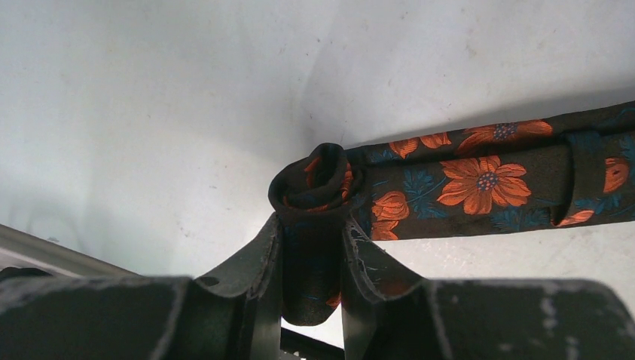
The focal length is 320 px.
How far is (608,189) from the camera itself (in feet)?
0.505

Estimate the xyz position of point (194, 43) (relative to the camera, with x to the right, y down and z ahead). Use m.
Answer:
(-0.059, -0.066, 0.156)

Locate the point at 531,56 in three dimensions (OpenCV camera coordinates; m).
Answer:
(0.100, -0.057, 0.149)

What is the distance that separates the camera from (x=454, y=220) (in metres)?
0.172

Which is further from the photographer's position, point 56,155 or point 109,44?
point 56,155

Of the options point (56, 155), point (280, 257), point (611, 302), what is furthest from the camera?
point (56, 155)

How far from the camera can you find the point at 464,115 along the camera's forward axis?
0.161 metres

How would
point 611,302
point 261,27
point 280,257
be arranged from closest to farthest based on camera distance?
1. point 611,302
2. point 280,257
3. point 261,27

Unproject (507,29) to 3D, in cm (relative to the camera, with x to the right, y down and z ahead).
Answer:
(8.6, -6.8, 14.5)

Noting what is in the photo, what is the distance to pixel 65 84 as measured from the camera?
16.8 cm

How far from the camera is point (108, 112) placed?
0.172 m

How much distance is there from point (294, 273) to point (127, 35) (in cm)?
13.9

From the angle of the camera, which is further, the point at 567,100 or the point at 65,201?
the point at 65,201

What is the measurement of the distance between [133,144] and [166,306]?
168 mm

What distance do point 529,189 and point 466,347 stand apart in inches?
6.05

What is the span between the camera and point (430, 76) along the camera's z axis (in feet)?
0.509

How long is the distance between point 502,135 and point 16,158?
0.871ft

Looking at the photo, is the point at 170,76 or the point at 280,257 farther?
the point at 170,76

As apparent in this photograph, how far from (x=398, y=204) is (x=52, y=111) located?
0.193 m

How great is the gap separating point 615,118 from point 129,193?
10.00 inches

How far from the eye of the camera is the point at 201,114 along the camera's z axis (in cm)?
17.0

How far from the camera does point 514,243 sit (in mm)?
188

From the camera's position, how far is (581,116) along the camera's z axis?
146mm
